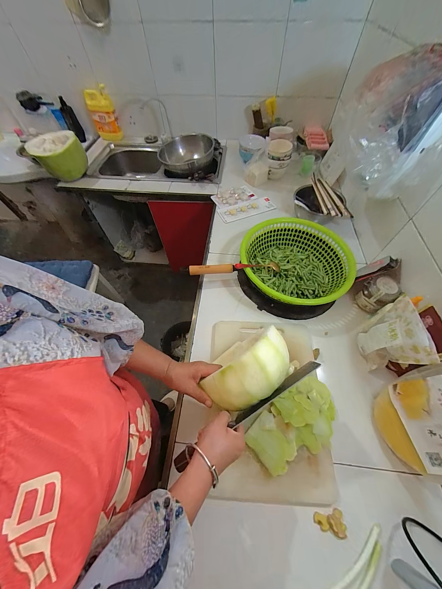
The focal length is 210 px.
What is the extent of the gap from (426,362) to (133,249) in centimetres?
164.1

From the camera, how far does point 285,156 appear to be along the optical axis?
966 mm

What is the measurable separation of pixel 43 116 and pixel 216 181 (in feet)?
3.753

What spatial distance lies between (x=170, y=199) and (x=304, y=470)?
114.2 cm

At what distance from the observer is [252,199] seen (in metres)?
0.986

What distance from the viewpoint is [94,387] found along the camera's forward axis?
0.256 m

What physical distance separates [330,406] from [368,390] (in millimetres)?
132

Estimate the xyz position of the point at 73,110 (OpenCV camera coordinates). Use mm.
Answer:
(-860, -1071, 1202)

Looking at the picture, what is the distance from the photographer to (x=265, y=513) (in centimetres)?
42.3

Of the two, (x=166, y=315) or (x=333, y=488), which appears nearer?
(x=333, y=488)

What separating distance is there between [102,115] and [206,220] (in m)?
0.860

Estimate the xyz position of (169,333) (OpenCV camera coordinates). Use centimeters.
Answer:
(-31.1, 23.3, 123.6)

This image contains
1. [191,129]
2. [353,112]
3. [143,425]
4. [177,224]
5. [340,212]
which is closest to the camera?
[143,425]

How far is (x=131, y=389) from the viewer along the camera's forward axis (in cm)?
42.3

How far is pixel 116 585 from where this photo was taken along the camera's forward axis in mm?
206

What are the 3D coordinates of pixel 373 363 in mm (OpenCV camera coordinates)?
(404, 184, 547)

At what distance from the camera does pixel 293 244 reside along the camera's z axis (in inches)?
31.71

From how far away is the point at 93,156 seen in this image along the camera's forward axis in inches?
53.47

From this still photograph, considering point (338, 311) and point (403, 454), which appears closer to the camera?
point (403, 454)

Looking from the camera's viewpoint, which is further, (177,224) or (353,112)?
(177,224)

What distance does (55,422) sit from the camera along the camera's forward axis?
199mm

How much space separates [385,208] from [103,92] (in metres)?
1.510

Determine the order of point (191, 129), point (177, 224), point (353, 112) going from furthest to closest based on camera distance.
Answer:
point (191, 129) > point (177, 224) > point (353, 112)
